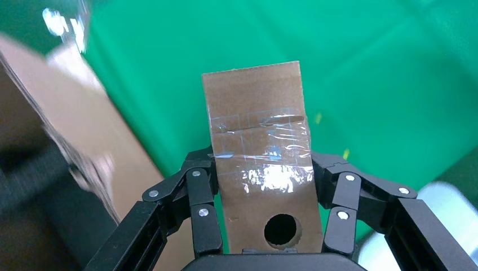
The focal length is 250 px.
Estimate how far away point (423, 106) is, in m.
0.466
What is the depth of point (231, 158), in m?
0.131
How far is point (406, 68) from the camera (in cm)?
46.4
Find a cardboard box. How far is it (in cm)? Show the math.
Location: (254, 96)
Edge pixels: (217, 169), (309, 156)
Size in the image = √((309 − 217)² + (169 − 156)²) = 93 px
Physical size ≈ 5.0 cm
Distance = focal length × physical size / size in the image = 250 × 5.0 / 93 = 13.4 cm
